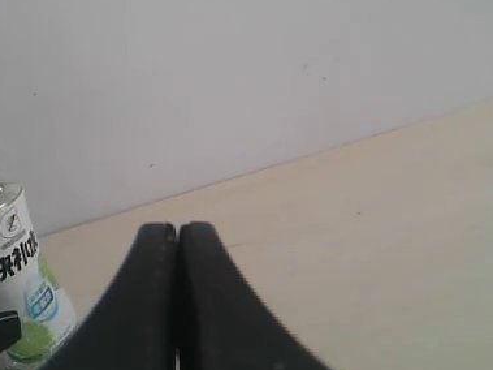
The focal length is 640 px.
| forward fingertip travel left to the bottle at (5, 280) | 29.7 cm |
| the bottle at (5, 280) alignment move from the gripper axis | left by 12.0 cm, then down by 22.2 cm |
